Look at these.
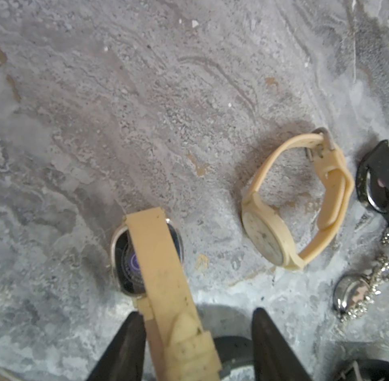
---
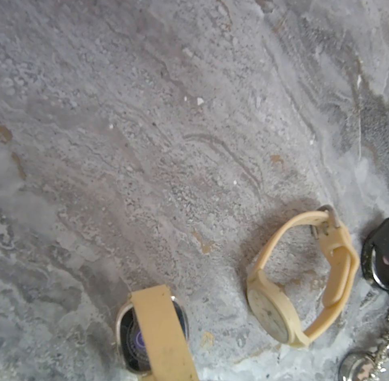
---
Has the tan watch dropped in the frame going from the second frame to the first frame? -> no
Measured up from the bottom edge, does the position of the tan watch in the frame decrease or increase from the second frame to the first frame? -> increase
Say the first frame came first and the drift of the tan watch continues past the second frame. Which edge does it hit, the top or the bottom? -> the bottom
